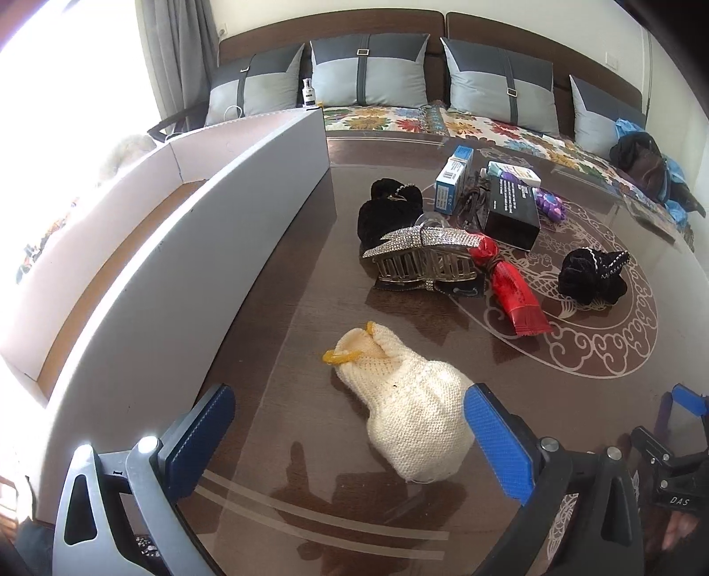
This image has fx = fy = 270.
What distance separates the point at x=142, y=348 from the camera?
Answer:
Approximately 11.9 centimeters.
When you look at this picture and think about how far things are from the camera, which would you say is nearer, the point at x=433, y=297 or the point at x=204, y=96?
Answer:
The point at x=433, y=297, by the look of it.
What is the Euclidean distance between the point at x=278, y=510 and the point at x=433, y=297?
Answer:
approx 19.1 centimeters
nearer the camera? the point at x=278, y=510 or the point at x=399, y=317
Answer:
I'd say the point at x=278, y=510.
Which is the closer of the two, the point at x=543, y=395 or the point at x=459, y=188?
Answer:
The point at x=543, y=395 is nearer.
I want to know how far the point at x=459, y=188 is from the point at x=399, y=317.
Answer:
approx 18.2 centimeters
